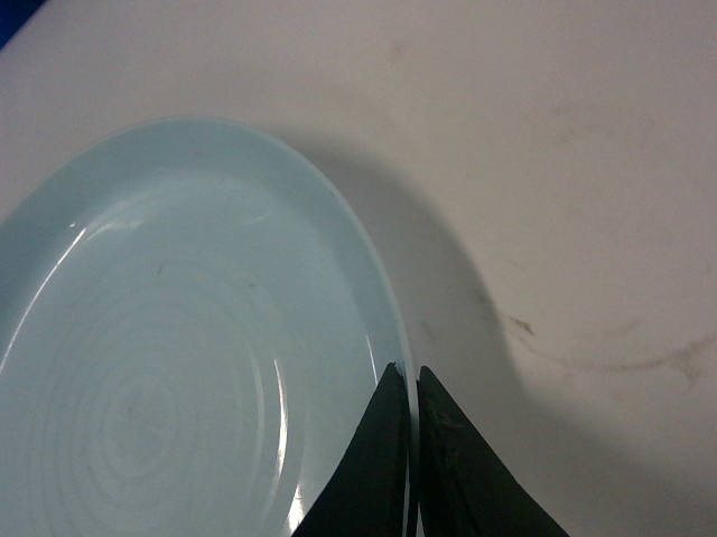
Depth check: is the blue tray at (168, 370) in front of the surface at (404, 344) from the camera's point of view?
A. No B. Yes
A.
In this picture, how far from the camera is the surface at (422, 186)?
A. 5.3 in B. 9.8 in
A.
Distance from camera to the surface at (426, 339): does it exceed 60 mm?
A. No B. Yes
B.
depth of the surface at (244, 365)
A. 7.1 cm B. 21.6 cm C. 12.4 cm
C.
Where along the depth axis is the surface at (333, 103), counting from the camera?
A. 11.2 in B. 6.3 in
B.
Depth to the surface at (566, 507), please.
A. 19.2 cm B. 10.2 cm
B.
